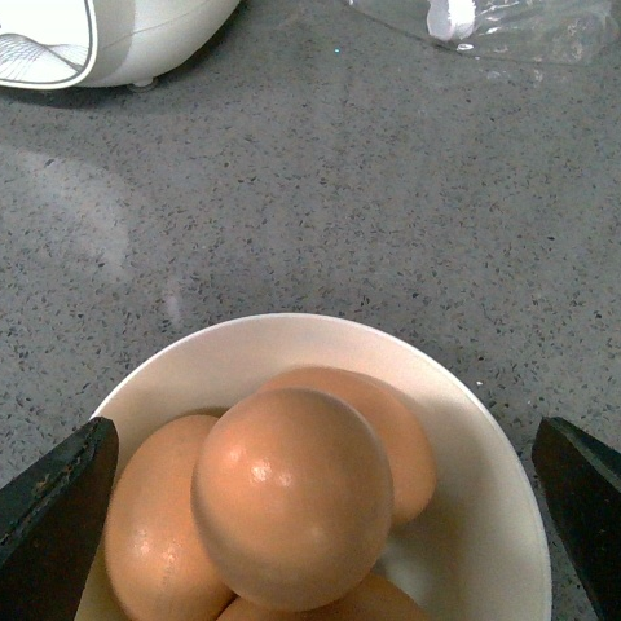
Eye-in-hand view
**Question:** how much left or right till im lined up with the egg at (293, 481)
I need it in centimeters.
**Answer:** 0.4 cm to the left

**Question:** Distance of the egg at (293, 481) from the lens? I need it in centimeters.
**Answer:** Around 8.9 cm

